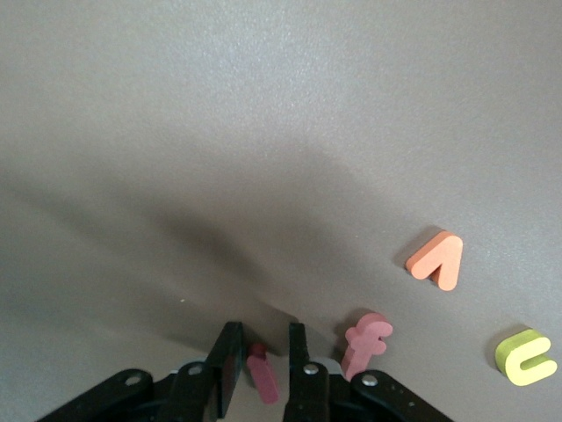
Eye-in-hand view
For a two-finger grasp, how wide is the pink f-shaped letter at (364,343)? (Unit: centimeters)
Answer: The pink f-shaped letter at (364,343): about 1.6 cm.
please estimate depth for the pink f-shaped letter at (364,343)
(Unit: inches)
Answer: Roughly 6.0 in.
